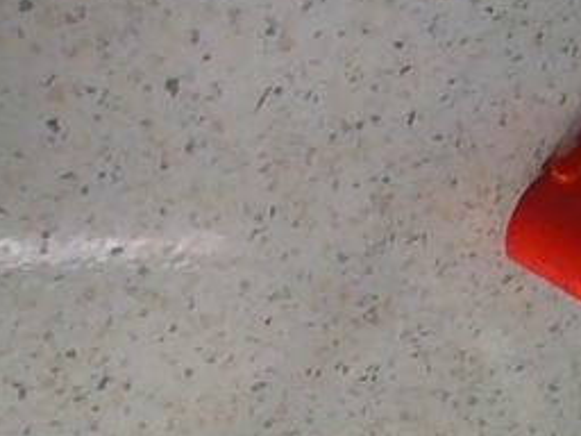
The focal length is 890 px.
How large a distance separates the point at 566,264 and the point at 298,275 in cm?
8.0

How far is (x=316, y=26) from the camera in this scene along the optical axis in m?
0.21

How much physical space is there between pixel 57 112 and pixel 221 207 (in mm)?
51

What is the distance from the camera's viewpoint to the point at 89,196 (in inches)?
7.55

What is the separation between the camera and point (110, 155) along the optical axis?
19.0cm

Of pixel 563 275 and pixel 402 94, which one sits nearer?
pixel 402 94

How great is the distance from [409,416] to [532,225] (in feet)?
0.23

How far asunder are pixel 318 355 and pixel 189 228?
6.4 cm

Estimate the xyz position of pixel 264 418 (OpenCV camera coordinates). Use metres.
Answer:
(-0.008, 0.054, 0.253)

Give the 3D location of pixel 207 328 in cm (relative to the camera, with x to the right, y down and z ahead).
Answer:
(-2.1, 2.7, 22.7)

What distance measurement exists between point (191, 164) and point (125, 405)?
6.4 centimetres

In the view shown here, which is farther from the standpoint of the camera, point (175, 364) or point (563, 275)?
point (563, 275)

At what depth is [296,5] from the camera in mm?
201

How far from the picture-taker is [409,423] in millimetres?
291

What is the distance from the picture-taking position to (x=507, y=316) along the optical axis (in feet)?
0.97

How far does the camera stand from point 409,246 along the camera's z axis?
0.26 metres

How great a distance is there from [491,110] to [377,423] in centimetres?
10.1

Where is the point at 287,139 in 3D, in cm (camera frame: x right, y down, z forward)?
(-0.1, -1.9, 21.6)

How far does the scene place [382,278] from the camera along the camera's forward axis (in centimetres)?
25.6

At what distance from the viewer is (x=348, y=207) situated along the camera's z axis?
237 mm
